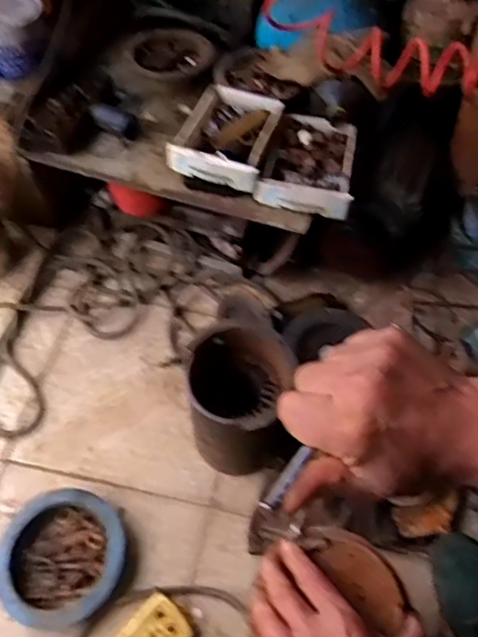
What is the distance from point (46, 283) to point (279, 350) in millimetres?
514

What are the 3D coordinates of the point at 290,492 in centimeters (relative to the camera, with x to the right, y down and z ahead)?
(2.8, 9.5, 33.5)

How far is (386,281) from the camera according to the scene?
40.22 inches

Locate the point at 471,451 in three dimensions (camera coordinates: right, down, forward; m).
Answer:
(0.131, 0.074, 0.341)

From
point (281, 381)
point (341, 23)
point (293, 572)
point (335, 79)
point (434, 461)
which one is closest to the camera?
point (434, 461)

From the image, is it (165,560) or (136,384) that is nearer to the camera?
(165,560)

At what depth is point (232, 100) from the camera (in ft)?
3.019

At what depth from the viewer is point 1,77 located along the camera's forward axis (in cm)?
97.2

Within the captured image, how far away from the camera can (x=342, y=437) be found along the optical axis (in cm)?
33.3

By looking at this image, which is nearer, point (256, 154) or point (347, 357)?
point (347, 357)

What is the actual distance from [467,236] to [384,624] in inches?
27.48

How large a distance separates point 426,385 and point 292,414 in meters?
0.081

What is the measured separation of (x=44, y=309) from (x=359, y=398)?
0.807m

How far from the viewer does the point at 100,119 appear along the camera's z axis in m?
0.933

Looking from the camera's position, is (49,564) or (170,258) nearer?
(49,564)

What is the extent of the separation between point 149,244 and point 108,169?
0.735 ft

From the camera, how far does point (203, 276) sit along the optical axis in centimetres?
107.6

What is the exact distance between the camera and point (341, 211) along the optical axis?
0.833 metres

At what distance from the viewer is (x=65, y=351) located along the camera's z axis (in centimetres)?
99.4

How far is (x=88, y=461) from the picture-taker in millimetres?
891

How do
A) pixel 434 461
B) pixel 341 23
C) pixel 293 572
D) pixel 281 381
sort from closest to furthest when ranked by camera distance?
pixel 434 461, pixel 293 572, pixel 281 381, pixel 341 23

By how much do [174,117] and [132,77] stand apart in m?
0.135

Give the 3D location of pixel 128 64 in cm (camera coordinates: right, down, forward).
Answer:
(-20.5, -47.1, 102.9)
